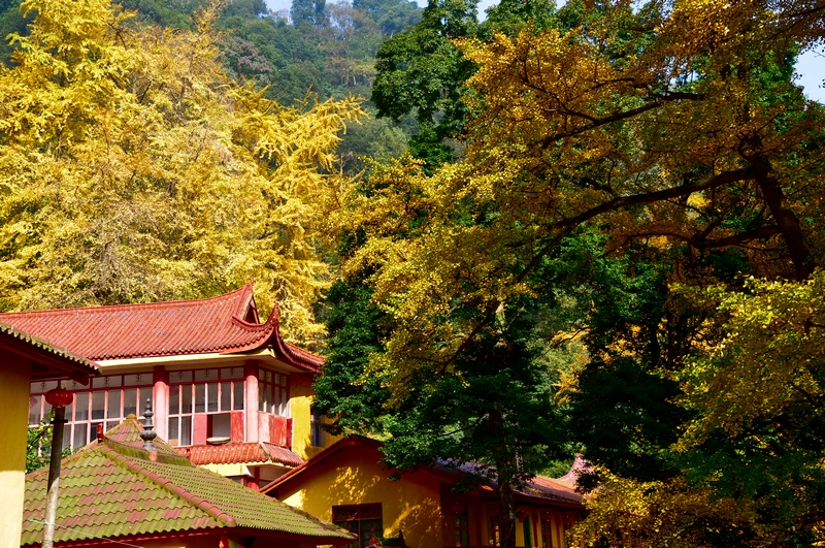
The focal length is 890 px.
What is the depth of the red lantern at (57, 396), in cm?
961.7
